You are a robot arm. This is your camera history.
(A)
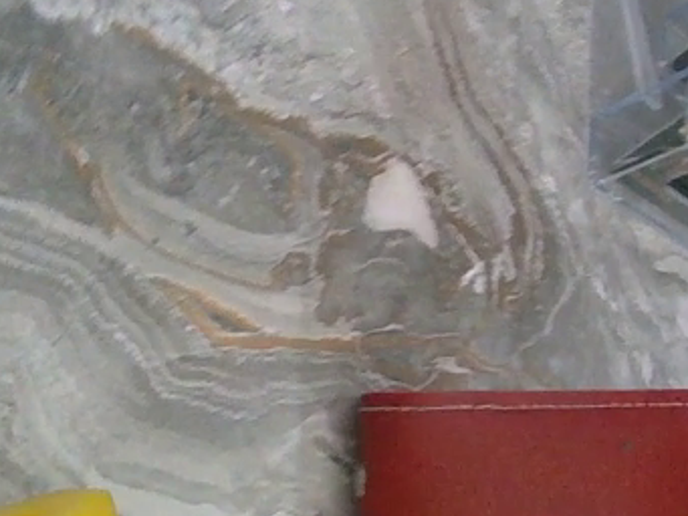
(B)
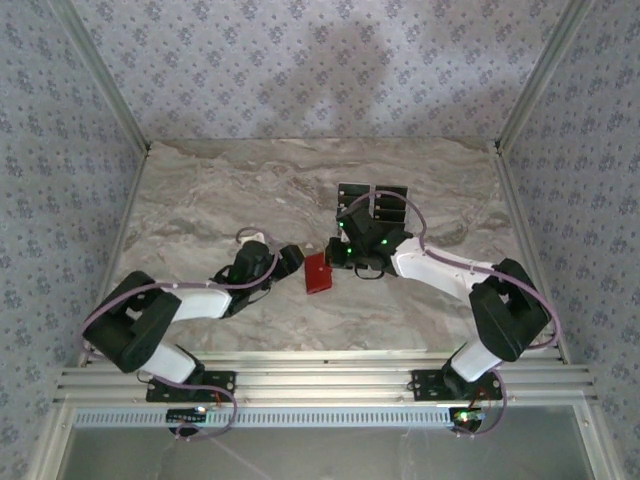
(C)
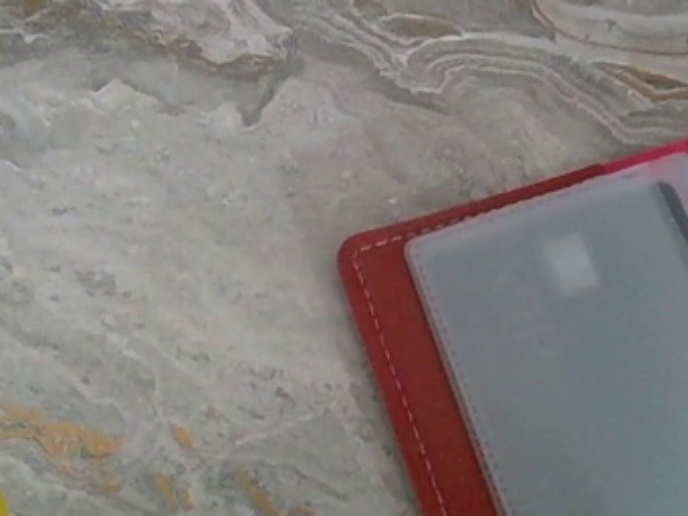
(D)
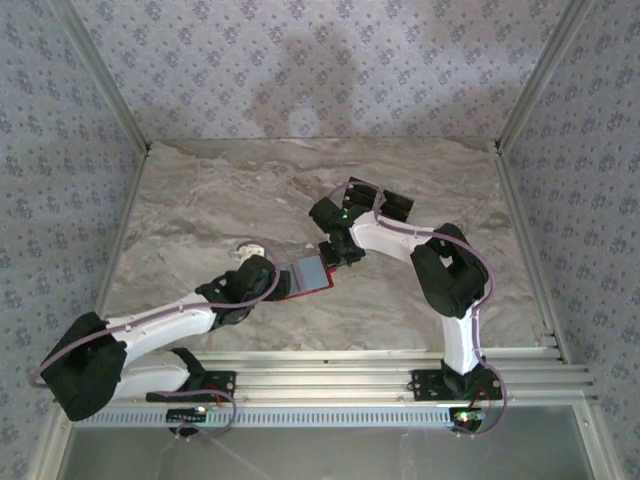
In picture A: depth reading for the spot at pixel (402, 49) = 7.1 inches
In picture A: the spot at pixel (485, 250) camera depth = 7.4 inches
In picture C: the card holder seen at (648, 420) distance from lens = 5.9 inches
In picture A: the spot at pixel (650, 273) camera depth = 9.4 inches
